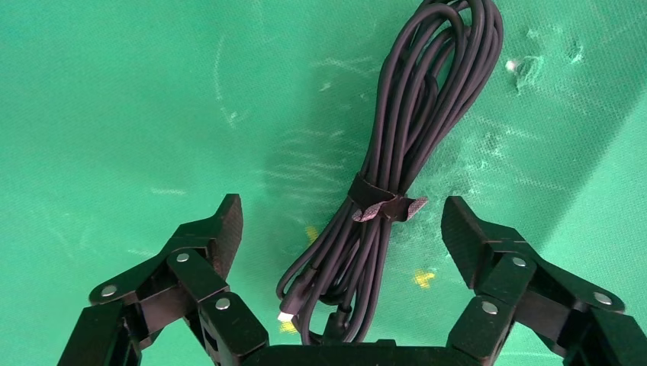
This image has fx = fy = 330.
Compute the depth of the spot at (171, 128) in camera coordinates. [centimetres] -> About 16.2cm.
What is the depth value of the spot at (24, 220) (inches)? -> About 7.4in.
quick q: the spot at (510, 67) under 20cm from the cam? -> Yes.
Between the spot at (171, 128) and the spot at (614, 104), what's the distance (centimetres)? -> About 20.2cm.
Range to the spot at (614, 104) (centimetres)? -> About 14.3cm.
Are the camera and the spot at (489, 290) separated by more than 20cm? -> No.
